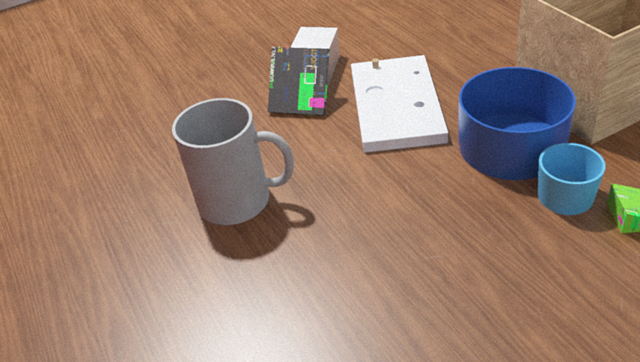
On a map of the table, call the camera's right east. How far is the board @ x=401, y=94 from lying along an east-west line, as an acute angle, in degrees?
87°
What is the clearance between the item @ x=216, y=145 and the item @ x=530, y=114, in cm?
19.0 cm
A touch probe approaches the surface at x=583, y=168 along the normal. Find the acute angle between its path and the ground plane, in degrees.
5°
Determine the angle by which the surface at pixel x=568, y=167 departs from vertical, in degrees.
5°
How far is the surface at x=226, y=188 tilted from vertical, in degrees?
0°
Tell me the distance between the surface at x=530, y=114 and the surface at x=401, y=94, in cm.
15.8 cm
